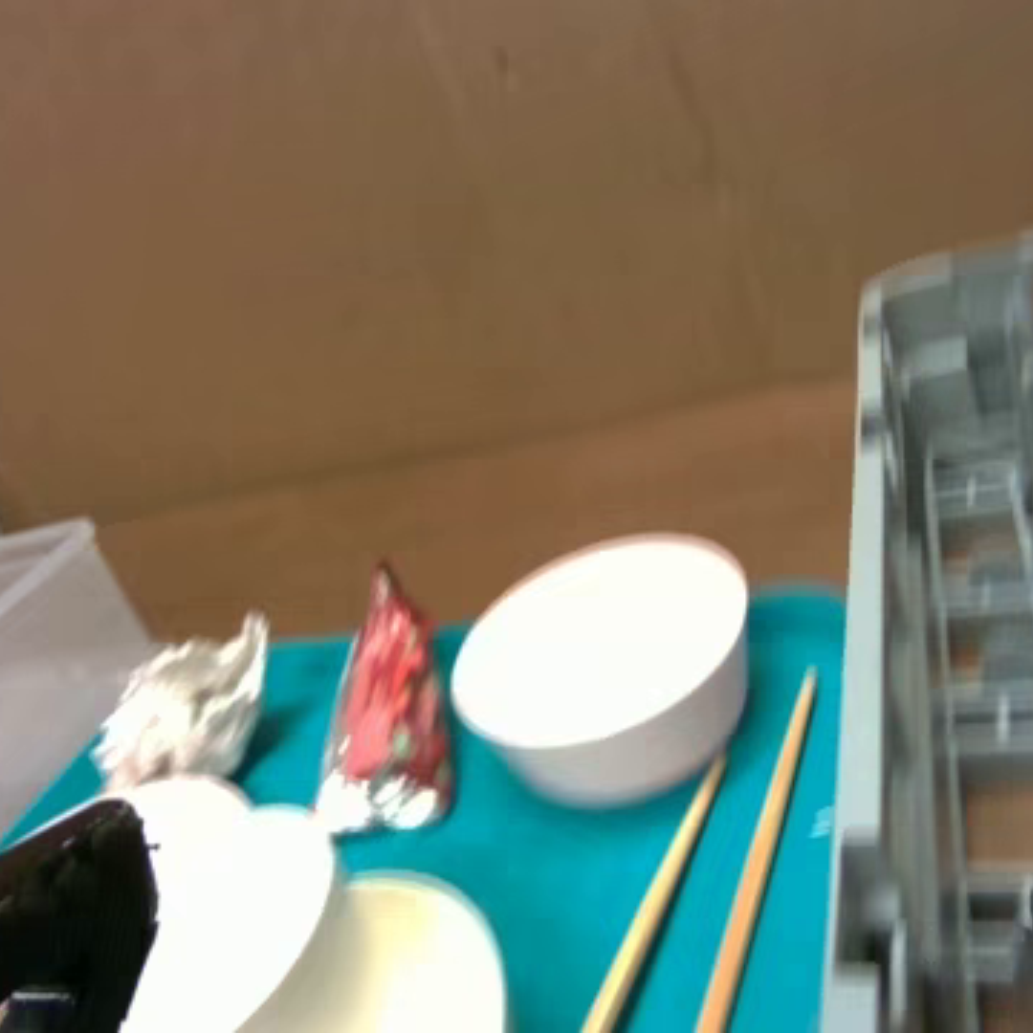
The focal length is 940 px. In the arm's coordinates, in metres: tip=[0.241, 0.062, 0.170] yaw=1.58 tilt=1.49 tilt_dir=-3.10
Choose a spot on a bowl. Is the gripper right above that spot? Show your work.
Bowl: at (604, 655)
Going straight down, the gripper lands: below the picture
Offset right in the picture ≈ -0.054 m
Offset up in the picture ≈ 0.245 m
Picture right, in the arm's axes = (cos(yaw), sin(yaw)) = (cos(1.58), sin(1.58)) = (-0.009, 1.000)
Picture up, in the arm's axes = (-sin(yaw), cos(yaw)) = (-1.000, -0.009)
Move = offset right * picture right + offset up * picture up = -0.054 * (-0.009, 1.000) + 0.245 * (-1.000, -0.009) = (-0.245, -0.056) m
New position = tip + move = (0.241, 0.062) + (-0.245, -0.056) = (-0.004, 0.006) m
Length of the move = sqrt((-0.245)^2 + (-0.056)^2) = 0.251 m
Lined up (within 0.02 m)? 0.251 >= 0.02, so no
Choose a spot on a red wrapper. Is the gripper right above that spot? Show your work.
Red wrapper: at (385, 776)
Going straight down, the gripper lands: below the picture
Offset right in the picture ≈ -0.140 m
Offset up in the picture ≈ 0.196 m
Picture right, in the arm's axes = (cos(yaw), sin(yaw)) = (cos(1.58), sin(1.58)) = (-0.009, 1.000)
Picture up, in the arm's axes = (-sin(yaw), cos(yaw)) = (-1.000, -0.009)
Move = offset right * picture right + offset up * picture up = -0.140 * (-0.009, 1.000) + 0.196 * (-1.000, -0.009) = (-0.195, -0.142) m
New position = tip + move = (0.241, 0.062) + (-0.195, -0.142) = (0.046, -0.080) m
Length of the move = sqrt((-0.195)^2 + (-0.142)^2) = 0.241 m
Lined up (within 0.02 m)? 0.241 >= 0.02, so no
